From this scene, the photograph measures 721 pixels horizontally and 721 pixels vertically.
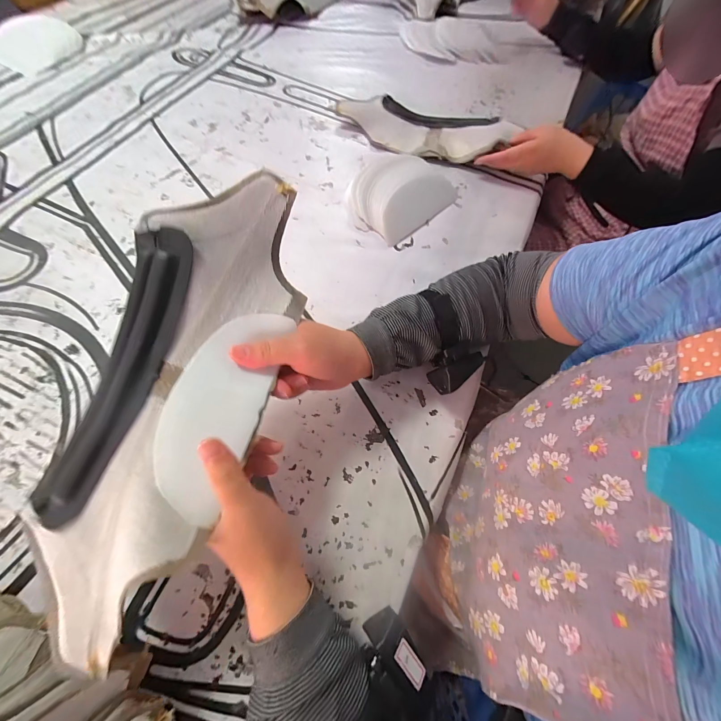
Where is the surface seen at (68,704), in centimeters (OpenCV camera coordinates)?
(-18.6, 21.8, 19.7)

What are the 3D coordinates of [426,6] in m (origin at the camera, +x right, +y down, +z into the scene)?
(0.175, -0.945, 0.829)

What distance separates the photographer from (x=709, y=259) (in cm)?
20.0

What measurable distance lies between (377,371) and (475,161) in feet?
1.58

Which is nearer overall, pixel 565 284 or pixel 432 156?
pixel 565 284

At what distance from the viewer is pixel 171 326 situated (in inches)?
9.97

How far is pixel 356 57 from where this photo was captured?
755mm

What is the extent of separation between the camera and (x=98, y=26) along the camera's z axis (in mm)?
727

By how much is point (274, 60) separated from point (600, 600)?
103.7cm

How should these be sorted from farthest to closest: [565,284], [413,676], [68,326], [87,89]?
[87,89]
[68,326]
[565,284]
[413,676]

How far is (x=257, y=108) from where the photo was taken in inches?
24.40

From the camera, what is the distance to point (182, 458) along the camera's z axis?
22.5 centimetres

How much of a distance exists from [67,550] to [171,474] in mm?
85

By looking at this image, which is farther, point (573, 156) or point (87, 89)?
point (87, 89)

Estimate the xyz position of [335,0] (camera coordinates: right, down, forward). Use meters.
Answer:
(-0.069, -1.007, 0.867)

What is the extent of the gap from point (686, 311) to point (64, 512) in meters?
0.45

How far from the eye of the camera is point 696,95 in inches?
21.67

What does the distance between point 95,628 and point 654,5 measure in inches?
74.49

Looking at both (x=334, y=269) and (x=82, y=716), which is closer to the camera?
(x=82, y=716)

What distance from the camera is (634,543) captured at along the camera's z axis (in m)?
0.19

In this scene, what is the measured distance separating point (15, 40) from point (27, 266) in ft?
2.08

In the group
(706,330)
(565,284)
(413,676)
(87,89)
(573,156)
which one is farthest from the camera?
(87,89)

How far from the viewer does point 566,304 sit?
0.29 m
